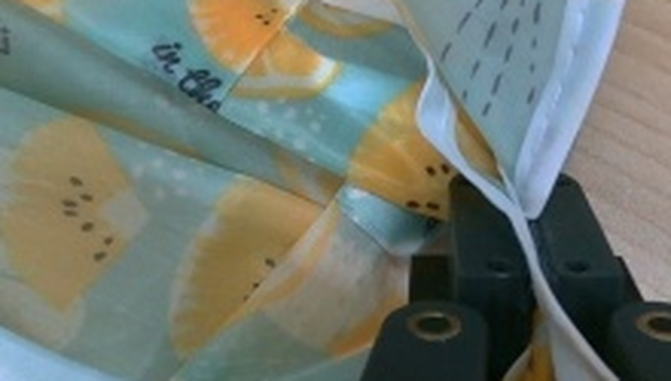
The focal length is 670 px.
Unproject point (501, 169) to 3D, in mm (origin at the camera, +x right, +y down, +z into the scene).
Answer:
(23, -3, 89)

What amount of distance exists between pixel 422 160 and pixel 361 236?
14 millimetres

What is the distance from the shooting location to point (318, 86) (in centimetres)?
10.3

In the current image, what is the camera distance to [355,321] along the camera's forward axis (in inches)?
3.73

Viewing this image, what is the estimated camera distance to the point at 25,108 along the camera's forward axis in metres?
0.11

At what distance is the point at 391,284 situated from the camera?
0.317 ft

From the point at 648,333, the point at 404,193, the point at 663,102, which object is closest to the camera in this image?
the point at 648,333

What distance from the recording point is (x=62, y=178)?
104mm

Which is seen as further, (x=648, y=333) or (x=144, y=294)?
(x=144, y=294)

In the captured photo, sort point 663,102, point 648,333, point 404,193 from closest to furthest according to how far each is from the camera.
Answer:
point 648,333
point 404,193
point 663,102

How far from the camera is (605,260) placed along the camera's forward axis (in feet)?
0.25

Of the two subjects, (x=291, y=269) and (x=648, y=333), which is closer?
(x=648, y=333)

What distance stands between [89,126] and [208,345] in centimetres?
3.8

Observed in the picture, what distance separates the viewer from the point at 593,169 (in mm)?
118

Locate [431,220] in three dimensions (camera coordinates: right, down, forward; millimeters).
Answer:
(15, 5, 98)

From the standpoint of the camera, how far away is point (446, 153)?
0.09m

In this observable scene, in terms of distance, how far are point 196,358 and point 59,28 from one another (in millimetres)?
55

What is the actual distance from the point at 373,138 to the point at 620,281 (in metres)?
0.04

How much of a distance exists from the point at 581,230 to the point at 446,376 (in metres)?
0.03

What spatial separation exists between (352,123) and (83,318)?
47 mm

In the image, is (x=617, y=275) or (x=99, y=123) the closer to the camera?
(x=617, y=275)

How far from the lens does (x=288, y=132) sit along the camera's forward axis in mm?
100

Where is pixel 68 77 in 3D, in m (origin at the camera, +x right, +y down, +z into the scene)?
(-0.040, -0.018, 0.110)
